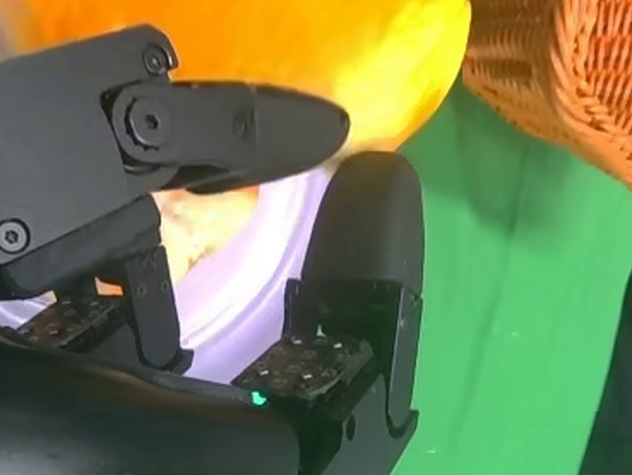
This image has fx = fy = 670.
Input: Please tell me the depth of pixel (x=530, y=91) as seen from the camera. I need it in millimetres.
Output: around 273 millimetres
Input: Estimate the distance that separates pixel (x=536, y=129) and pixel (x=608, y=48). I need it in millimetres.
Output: around 92 millimetres
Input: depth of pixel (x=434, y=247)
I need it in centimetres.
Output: around 33.9 centimetres
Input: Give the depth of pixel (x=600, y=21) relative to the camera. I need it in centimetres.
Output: around 39.3 centimetres
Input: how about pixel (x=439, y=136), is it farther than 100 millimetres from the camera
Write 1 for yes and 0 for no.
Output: 1
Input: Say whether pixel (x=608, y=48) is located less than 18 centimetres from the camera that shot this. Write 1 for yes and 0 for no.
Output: 0
